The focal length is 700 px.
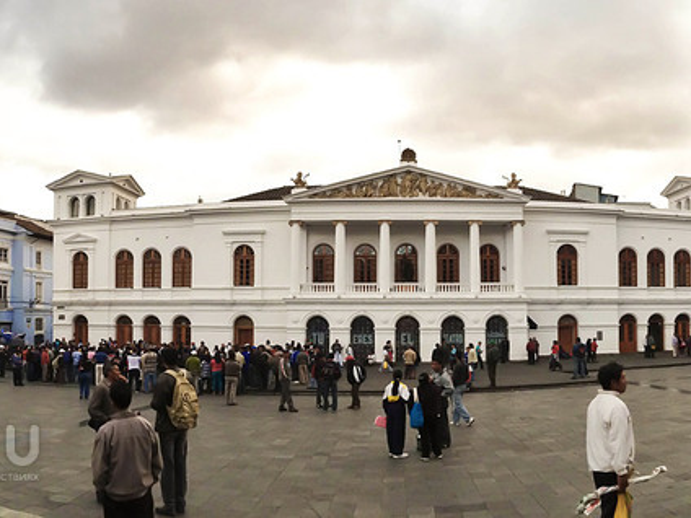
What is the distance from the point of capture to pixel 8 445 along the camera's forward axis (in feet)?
40.0

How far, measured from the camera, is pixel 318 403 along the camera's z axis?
17227 mm

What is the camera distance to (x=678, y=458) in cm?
986

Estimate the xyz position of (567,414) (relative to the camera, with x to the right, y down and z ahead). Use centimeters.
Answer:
(495, 346, 1508)

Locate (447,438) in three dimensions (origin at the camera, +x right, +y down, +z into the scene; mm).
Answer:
(1677, 2938, 11249)

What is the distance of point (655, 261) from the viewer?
122 ft

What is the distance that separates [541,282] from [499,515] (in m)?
29.4

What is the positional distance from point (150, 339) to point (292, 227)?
1083 centimetres

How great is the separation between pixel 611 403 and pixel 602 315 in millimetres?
32609

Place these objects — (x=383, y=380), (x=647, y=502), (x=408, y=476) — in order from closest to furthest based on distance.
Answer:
1. (x=647, y=502)
2. (x=408, y=476)
3. (x=383, y=380)

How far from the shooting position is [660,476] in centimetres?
887

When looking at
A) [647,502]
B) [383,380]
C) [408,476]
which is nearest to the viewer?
[647,502]

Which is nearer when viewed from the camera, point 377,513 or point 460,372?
point 377,513

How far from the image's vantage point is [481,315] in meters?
33.4

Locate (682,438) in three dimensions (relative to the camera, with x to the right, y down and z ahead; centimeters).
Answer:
(573, 307, 1139)

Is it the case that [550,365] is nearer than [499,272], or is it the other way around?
[550,365]

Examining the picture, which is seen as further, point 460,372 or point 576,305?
point 576,305

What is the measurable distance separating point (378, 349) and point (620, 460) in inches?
1125

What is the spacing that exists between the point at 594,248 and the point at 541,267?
3.08 metres

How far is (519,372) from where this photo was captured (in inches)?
1082

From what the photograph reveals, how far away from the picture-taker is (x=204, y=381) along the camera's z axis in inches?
845

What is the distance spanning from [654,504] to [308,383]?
1584 centimetres

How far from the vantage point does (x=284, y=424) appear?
14.6 meters
